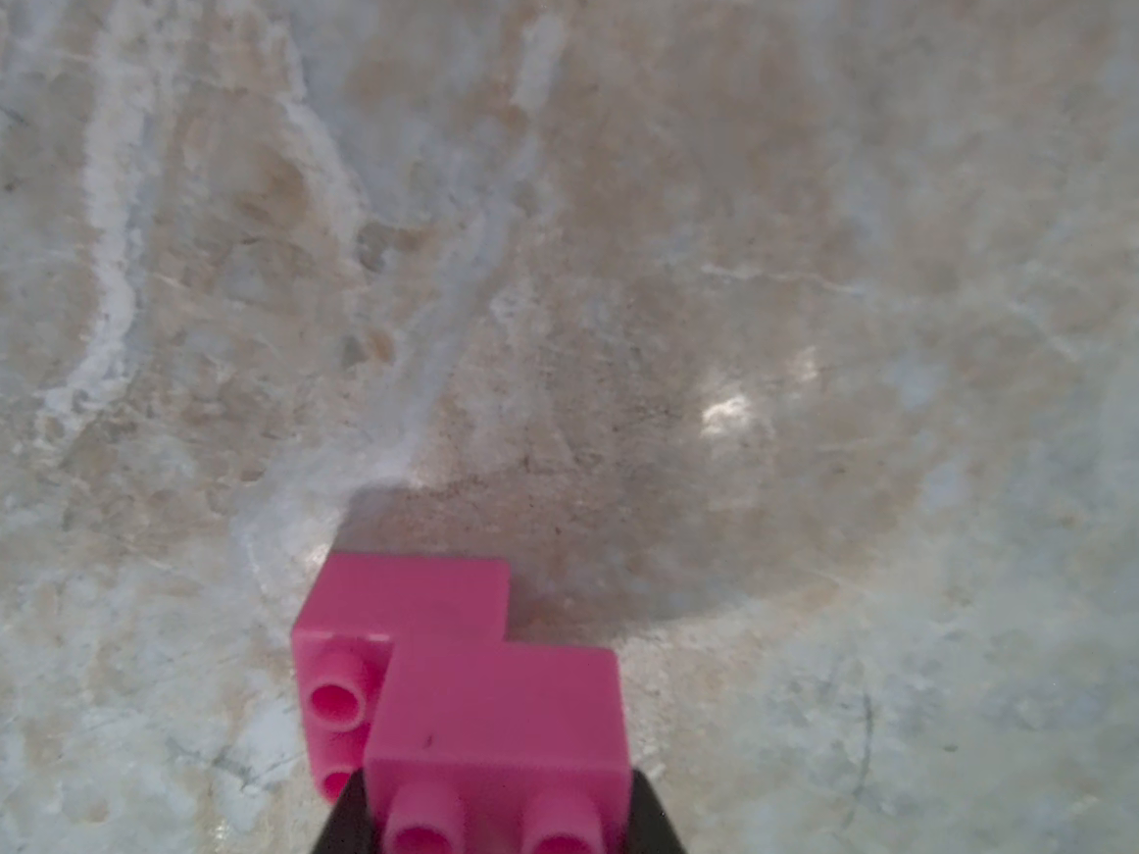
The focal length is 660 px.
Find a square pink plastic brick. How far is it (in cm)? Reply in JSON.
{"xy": [501, 740], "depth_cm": 7.8}
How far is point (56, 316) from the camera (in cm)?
10.1
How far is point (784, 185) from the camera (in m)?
0.09
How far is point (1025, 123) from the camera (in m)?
0.08
